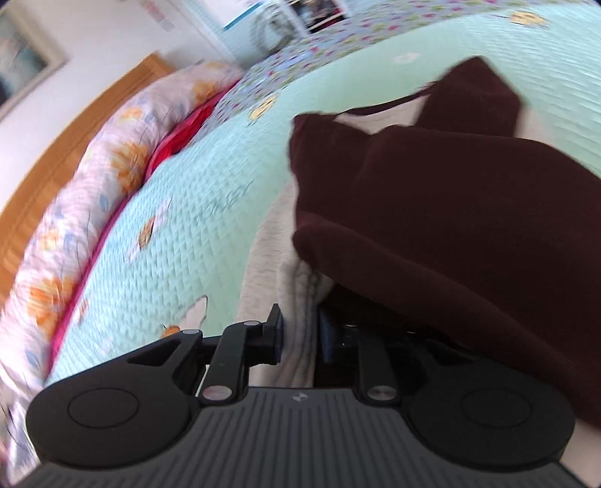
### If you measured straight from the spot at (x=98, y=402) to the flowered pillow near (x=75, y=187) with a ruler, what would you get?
approximately 0.997 m

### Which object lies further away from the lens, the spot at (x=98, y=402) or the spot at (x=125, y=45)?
the spot at (x=125, y=45)

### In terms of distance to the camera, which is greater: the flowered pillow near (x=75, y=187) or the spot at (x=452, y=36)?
the flowered pillow near (x=75, y=187)

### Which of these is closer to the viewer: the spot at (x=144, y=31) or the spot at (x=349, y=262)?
the spot at (x=349, y=262)

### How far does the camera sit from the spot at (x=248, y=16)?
approximately 1.639 m

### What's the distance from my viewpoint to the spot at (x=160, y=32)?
approximately 1.427 m

